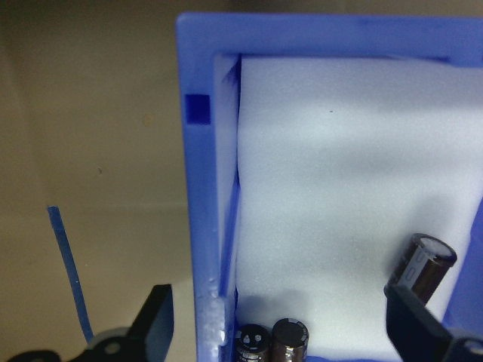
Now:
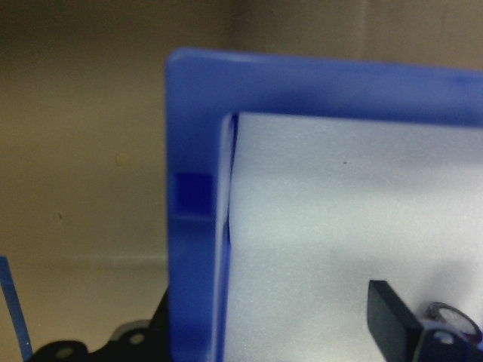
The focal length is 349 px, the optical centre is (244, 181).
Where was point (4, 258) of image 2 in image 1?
[56, 207]
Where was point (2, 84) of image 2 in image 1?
[50, 60]
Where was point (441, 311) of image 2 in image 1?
[422, 239]
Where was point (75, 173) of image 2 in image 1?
[111, 133]
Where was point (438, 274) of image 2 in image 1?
[419, 207]
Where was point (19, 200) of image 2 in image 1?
[66, 158]
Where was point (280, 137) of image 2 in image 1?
[277, 92]
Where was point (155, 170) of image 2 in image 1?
[175, 128]
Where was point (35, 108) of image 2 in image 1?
[76, 80]
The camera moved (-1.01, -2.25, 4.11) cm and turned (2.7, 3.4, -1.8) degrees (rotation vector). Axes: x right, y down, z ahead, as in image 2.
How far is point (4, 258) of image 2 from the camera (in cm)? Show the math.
Same point in image 1: (56, 207)
Lens distortion: small
Corrected for the turn = (56, 207) rotated by (-2.7, -3.4, 1.8) degrees = (26, 218)
Disparity in y = 218 - 258 = -40 px
Pixels from centre = 218 - 181 = 37 px
Depth = (focal length · move down - pixels from centre · move ahead) / disparity = (349 · (-2.25) - 37 · 4.11) / (-40) = (-785.25 - 152.07) / (-40) = -937.32 / (-40) = 23.4 cm
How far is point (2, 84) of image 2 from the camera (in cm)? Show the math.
Same point in image 1: (50, 60)
Lens distortion: small
Corrected for the turn = (50, 60) rotated by (-2.7, -3.4, 1.8) degrees = (29, 68)
Disparity in x = 29 - 2 = 27 px
Pixels from centre = 29 - 244 = -215 px
Depth = (focal length · move right - pixels from centre · move ahead) / disparity = (349 · (-1.01) - (-215) · 4.11) / 27 = (-352.49 - (-883.65)) / 27 = 531.16 / 27 = 19.7 cm
